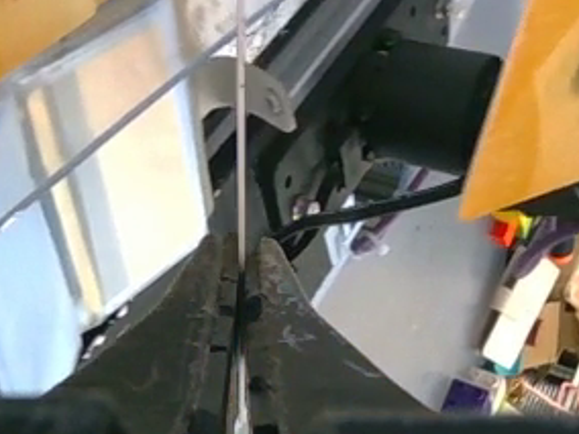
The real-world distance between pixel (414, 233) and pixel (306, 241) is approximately 18.7cm.
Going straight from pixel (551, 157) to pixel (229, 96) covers 19.4cm.
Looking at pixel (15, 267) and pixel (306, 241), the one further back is pixel (306, 241).
